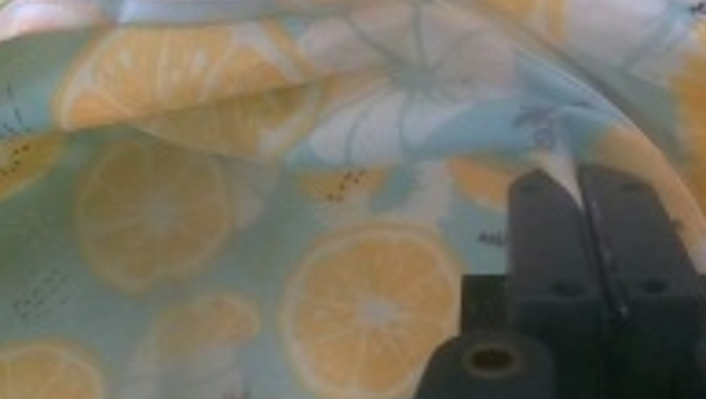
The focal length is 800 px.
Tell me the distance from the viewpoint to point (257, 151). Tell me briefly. Roughly 176 mm from the viewpoint.
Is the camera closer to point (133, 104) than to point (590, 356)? no
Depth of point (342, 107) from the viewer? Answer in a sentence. It's 167 mm away.
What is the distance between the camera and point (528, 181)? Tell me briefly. 119 mm.
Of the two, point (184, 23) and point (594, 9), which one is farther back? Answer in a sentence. Point (184, 23) is deeper.
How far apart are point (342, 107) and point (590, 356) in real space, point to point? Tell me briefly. approx 99 mm
